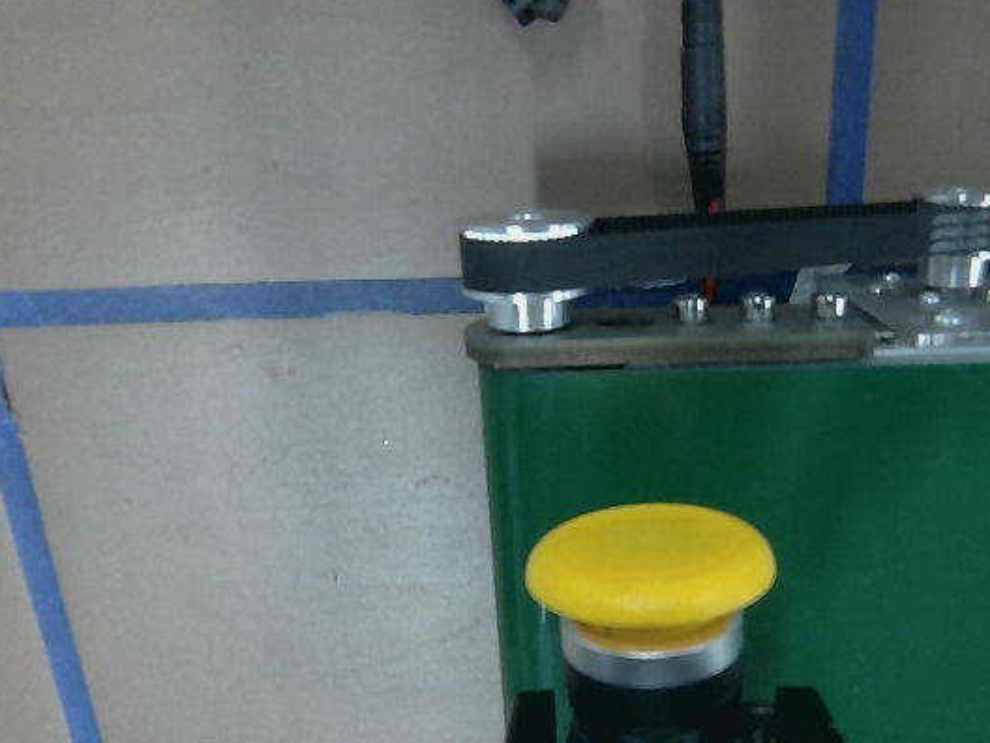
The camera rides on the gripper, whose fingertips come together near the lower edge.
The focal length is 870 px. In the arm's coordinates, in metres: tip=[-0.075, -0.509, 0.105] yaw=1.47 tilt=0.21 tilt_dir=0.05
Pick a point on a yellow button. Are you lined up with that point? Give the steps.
Yellow button: pixel (634, 565)
Where the gripper would land: (626, 506)
Error right in the image ≈ -0.005 m
Error up in the image ≈ 0.042 m, ignoring height (the point only appears below the landing spot because of the viewpoint)
Image right, in the arm's axes = (cos(yaw), sin(yaw)) = (cos(1.47), sin(1.47)) = (0.101, 0.995)
Image up, in the arm's axes = (-sin(yaw), cos(yaw)) = (-0.995, 0.101)
Move = error right * image right + error up * image up = -0.005 * (0.101, 0.995) + 0.042 * (-0.995, 0.101) = (-0.042, -0.001) m
Target = tip + move = (-0.075, -0.509) + (-0.042, -0.001) = (-0.117, -0.510) m
Distance to move = sqrt((-0.042)^2 + (-0.001)^2) = 0.042 m
Lined up (within 0.02 m)? 0.042 >= 0.02, so no
